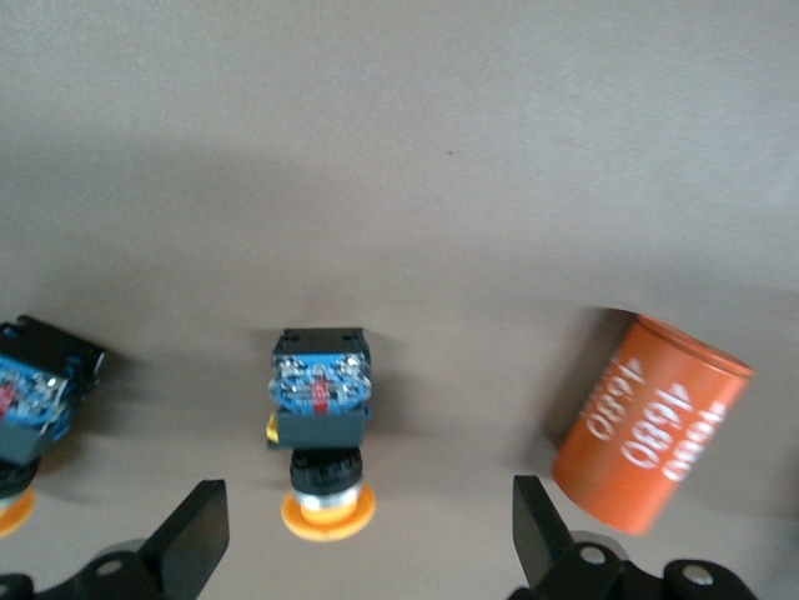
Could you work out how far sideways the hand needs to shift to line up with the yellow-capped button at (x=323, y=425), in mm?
left: 20

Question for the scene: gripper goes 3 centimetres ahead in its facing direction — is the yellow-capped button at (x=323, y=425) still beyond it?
nope

